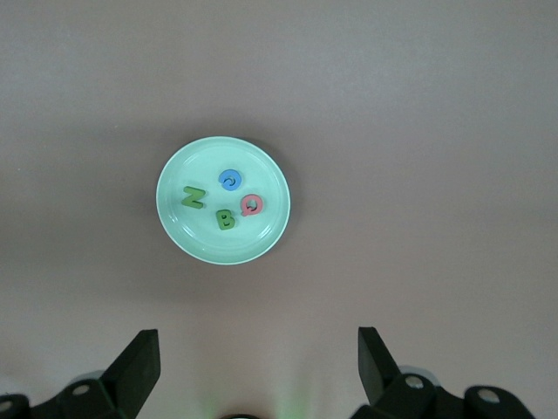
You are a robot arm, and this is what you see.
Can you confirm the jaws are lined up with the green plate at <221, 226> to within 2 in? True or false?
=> false
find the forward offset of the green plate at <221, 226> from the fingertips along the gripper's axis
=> 36.6 cm
